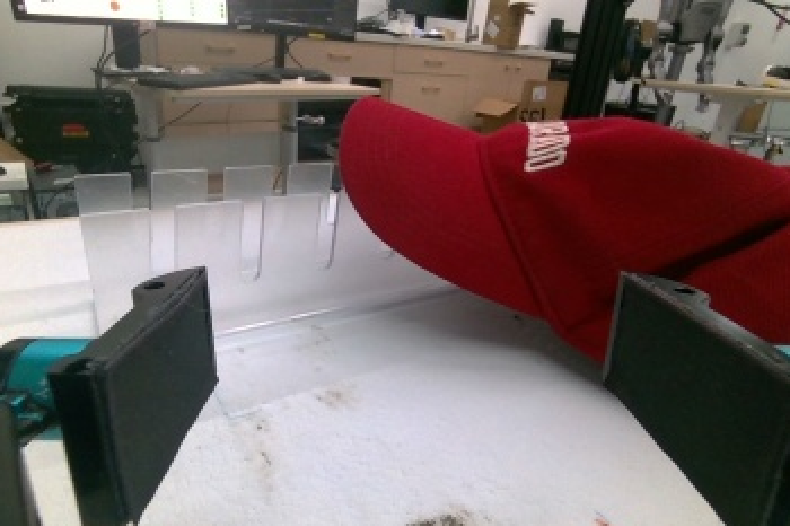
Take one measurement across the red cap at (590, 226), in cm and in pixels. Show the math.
Actual size ≈ 10.9 cm
Endpoints: (580, 349), (599, 118)
Size in the image = √((599 − 580)² + (349 − 118)²) = 232 px
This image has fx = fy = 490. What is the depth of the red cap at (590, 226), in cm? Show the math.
Distance = focal length × actual size ÷ size in the image = 490 × 10.9 ÷ 232 = 23.0 cm
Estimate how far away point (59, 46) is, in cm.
262.6
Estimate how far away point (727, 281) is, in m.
0.205
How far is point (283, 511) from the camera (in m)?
0.155
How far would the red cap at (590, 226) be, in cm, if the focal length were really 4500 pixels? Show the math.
Distance = focal length × actual size ÷ size in the image = 4500 × 10.9 ÷ 232 = 211.4 cm
